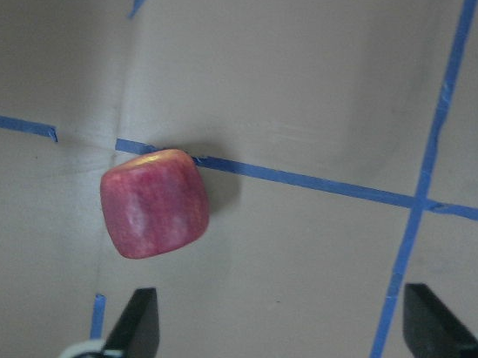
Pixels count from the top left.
Query: Tell me the along-axis distance from the gripper's tips to the red apple located at 154,199.
(A) 0.12 meters
(B) 0.02 meters
(C) 0.03 meters
(D) 0.07 meters
Result: A
Query: left or right for the red apple located at 154,199
(A) left
(B) right
Result: A
